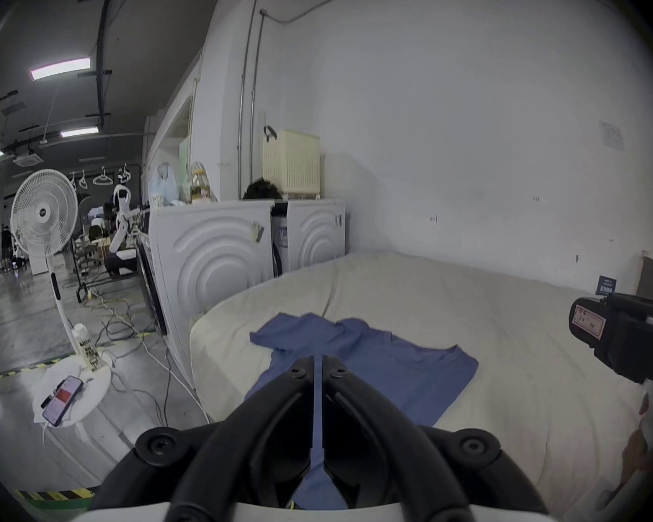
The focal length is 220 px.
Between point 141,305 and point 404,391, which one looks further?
point 141,305

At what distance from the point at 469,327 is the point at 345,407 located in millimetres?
604

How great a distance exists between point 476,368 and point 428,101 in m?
1.486

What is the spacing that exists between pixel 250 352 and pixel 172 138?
15.282 feet

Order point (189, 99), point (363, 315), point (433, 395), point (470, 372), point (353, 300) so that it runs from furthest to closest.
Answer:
1. point (189, 99)
2. point (353, 300)
3. point (363, 315)
4. point (470, 372)
5. point (433, 395)

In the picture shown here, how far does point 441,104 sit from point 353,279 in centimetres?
124.1

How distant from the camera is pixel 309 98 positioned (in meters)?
1.633

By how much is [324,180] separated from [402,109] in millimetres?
847

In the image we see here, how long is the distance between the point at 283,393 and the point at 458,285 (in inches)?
36.94

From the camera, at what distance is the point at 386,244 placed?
1.504 meters

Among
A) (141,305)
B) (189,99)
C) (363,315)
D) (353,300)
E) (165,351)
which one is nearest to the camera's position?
(363,315)

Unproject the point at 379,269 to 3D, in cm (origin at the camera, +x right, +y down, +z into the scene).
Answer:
(25.4, 3.9, 103.1)

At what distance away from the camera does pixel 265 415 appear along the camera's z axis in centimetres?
5.9

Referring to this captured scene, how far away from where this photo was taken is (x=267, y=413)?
2.38 inches

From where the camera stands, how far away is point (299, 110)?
1.727 metres

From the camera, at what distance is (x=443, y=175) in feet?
3.790

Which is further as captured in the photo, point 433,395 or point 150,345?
point 150,345

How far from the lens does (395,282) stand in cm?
85.1

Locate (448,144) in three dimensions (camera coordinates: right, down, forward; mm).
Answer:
(756, -711, 1081)

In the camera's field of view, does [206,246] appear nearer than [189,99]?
Yes

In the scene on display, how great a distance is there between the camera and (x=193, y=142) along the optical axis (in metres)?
1.886

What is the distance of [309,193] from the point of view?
1.531 meters

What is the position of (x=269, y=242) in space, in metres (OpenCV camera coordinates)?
(-0.274, -0.091, 1.025)
